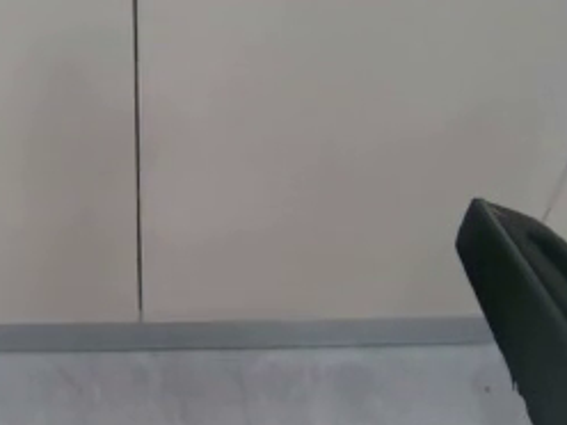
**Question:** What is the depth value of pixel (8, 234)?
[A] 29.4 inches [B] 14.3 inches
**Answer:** [A]

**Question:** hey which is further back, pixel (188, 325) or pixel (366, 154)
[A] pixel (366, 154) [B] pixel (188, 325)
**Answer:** [B]

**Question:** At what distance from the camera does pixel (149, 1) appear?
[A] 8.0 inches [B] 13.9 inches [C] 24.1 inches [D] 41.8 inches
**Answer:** [C]

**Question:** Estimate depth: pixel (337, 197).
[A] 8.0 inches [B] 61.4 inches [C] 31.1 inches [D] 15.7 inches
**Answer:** [C]

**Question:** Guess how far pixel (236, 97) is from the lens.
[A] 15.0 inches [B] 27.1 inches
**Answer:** [B]

